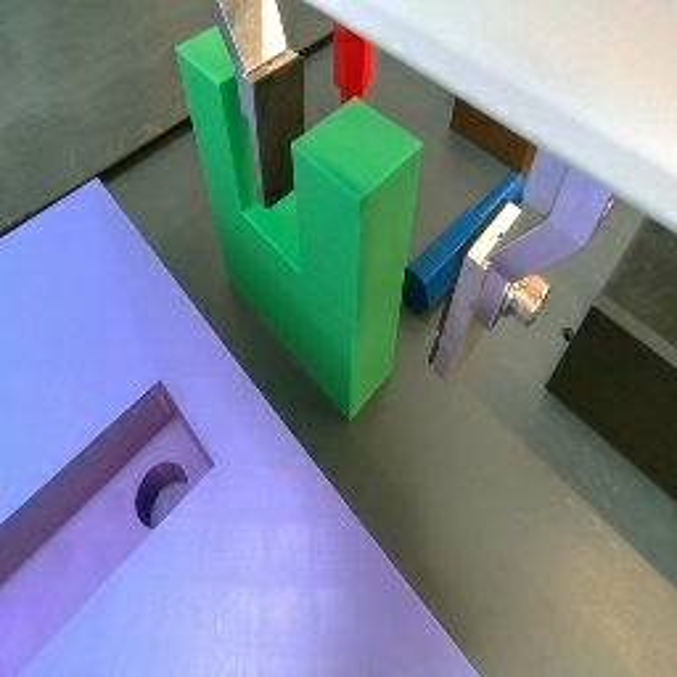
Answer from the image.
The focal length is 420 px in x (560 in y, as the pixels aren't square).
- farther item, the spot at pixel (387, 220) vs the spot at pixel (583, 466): the spot at pixel (583, 466)
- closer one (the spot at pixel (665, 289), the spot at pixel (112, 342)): the spot at pixel (112, 342)
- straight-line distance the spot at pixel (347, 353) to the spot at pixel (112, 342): 0.090 m
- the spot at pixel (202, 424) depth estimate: 0.138 m
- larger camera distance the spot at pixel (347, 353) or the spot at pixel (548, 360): the spot at pixel (548, 360)
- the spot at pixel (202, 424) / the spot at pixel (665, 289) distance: 0.228 m
